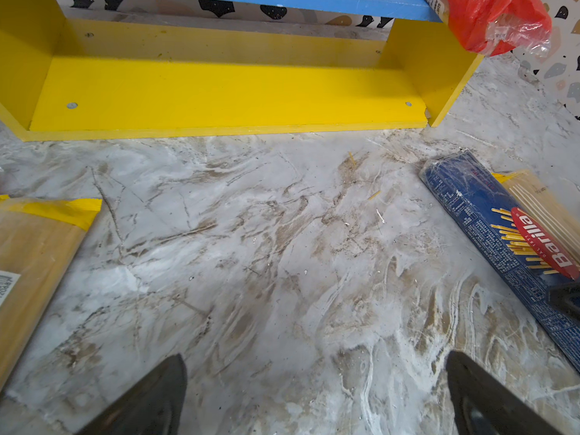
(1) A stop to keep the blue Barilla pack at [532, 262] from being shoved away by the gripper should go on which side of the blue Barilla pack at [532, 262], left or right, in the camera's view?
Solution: Right.
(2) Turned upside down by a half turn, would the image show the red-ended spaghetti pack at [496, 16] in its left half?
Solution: Yes.
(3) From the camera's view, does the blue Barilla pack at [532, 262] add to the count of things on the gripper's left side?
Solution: No.
